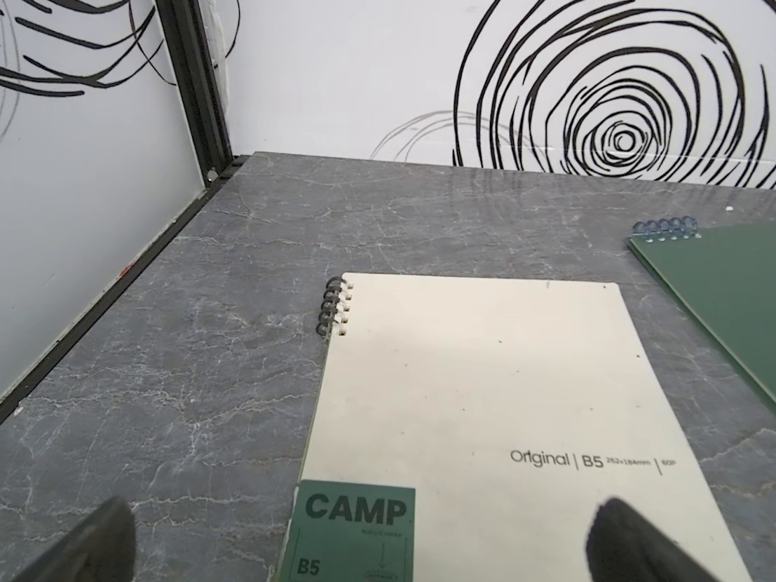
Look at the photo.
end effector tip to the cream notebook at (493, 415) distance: 0.17 metres
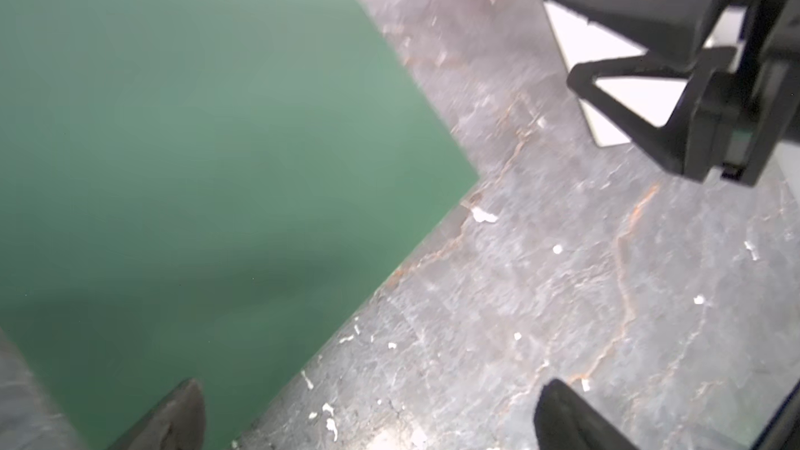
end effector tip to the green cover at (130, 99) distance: 0.13 metres
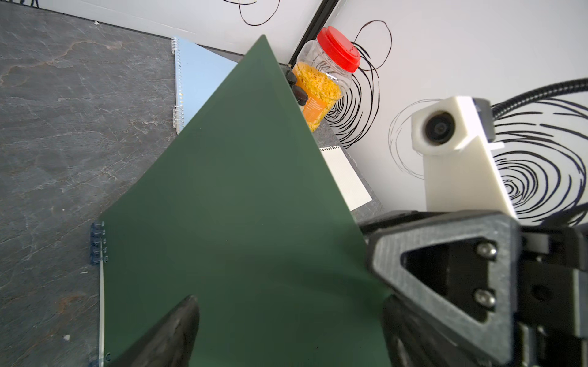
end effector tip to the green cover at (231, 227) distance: 0.06 metres
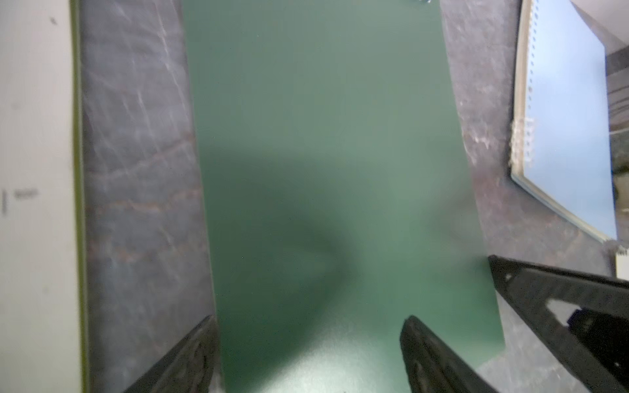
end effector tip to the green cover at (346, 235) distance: 0.05 metres
